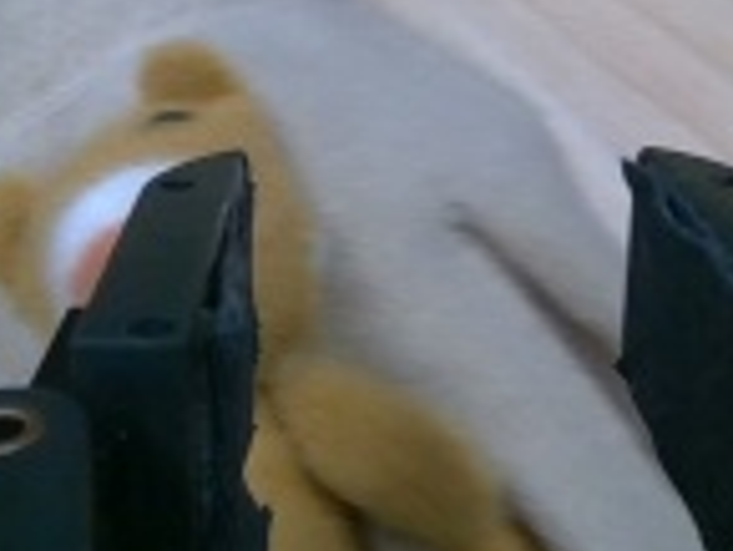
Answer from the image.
est. distance the spot at pixel x=401, y=508 to the pouch near x=290, y=240 - 3.6 centimetres.
distance camera to the pouch near x=290, y=240 - 14.1 centimetres.
larger camera distance the spot at pixel x=250, y=48 or the spot at pixel x=108, y=351 - The spot at pixel x=250, y=48.
depth of the spot at pixel x=437, y=320 - 14.8 centimetres.
depth reading for the spot at pixel x=401, y=508 - 13.5 centimetres.
d_depth(the spot at pixel x=270, y=513, the spot at pixel x=144, y=417) - 6.2 centimetres.
the spot at pixel x=224, y=224 depth estimate - 9.0 centimetres.
